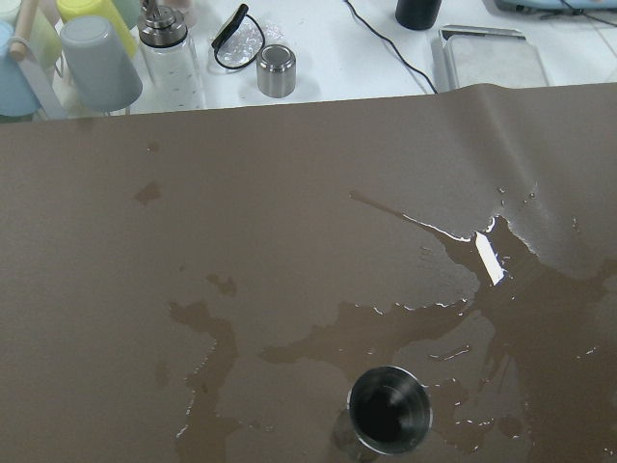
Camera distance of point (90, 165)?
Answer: 470 mm
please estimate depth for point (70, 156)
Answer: 475 mm
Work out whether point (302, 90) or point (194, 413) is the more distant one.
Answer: point (302, 90)
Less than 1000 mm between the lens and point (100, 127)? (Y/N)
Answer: Y
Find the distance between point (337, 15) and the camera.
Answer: 750 mm
